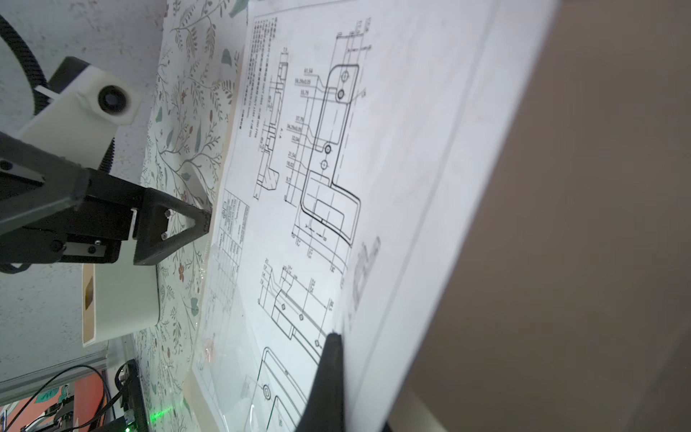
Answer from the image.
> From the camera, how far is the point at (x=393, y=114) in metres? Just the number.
0.089
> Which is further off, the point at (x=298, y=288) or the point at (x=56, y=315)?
point at (x=56, y=315)
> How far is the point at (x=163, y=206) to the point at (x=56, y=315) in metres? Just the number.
0.549
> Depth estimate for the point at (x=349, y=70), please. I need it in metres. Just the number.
0.107
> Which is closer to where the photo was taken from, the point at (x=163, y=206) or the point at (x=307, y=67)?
point at (x=307, y=67)
